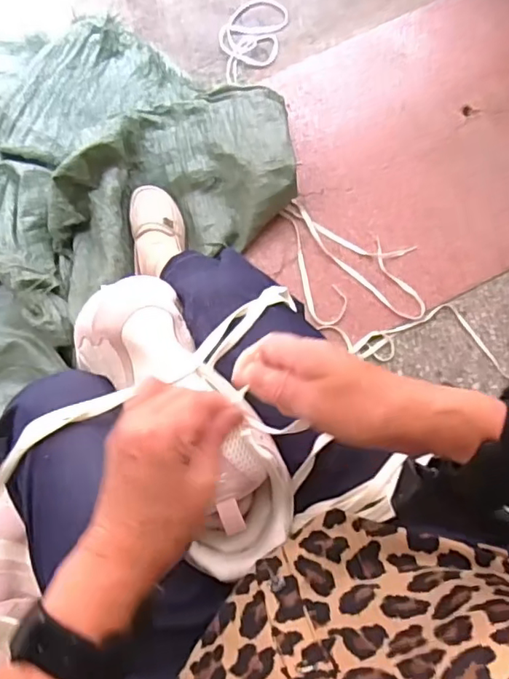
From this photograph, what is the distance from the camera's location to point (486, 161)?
994 mm

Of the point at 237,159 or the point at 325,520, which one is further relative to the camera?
the point at 237,159

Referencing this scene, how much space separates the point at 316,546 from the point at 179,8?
102.5 cm

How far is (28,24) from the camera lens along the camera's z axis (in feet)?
3.404

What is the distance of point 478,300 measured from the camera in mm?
940

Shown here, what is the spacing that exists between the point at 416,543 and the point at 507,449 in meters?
0.136

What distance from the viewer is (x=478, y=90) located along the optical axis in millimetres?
1018

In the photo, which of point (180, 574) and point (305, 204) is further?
point (305, 204)

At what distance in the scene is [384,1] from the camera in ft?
3.528

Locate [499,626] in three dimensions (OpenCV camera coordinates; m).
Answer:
(0.115, 0.135, 0.265)

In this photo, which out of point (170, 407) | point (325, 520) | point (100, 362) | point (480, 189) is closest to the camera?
point (170, 407)

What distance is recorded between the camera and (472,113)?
1009 mm

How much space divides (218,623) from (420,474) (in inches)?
6.50

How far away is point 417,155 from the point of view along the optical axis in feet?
3.256

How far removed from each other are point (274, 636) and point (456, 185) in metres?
0.860

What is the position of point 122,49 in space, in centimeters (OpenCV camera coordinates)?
(-23.4, -51.5, 99.3)

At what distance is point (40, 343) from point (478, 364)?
703 millimetres

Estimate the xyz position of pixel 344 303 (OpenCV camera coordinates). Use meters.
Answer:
(0.149, -0.060, 0.927)

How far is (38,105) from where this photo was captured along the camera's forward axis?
2.982 feet

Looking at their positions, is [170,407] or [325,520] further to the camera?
[325,520]

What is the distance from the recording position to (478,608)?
0.957ft

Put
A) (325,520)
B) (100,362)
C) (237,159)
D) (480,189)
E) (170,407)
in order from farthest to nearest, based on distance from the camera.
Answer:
(480,189) → (237,159) → (100,362) → (325,520) → (170,407)

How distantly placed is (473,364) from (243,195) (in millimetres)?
466
